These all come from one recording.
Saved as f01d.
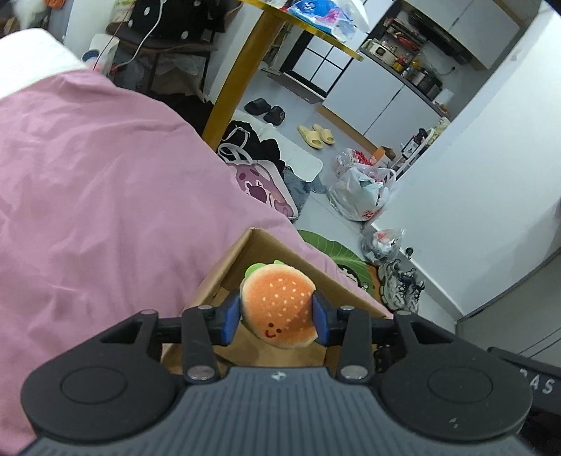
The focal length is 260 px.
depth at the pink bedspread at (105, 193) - 25 centimetres
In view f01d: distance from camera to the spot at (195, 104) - 97 centimetres
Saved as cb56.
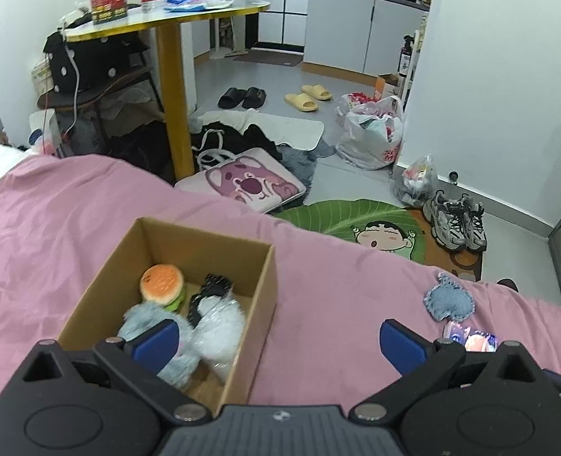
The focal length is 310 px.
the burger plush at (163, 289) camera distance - 30 centimetres
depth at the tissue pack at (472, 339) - 29 centimetres
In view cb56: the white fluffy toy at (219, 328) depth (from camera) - 25 centimetres
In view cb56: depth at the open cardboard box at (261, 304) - 25 centimetres
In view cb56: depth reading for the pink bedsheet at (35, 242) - 37 centimetres
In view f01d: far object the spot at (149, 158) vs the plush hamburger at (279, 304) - the spot at (149, 158)
